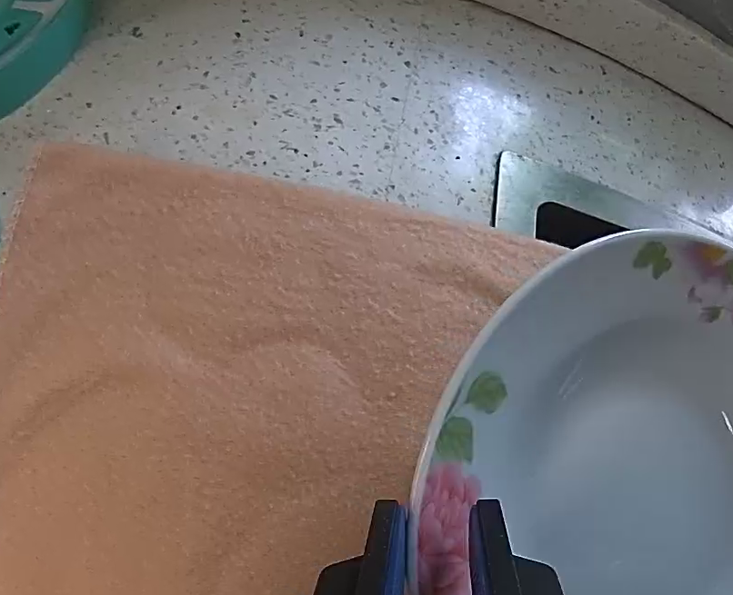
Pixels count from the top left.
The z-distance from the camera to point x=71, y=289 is 15.5 centimetres.
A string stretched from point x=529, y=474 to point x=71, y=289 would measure 14.8 centimetres.
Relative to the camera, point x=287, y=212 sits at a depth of 18.1 centimetres.
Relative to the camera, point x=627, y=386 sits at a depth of 16.2 centimetres.
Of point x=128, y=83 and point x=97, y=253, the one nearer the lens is point x=97, y=253.
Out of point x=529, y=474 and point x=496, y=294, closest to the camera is point x=529, y=474.
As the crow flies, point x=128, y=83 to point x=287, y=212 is 11.1 centimetres.
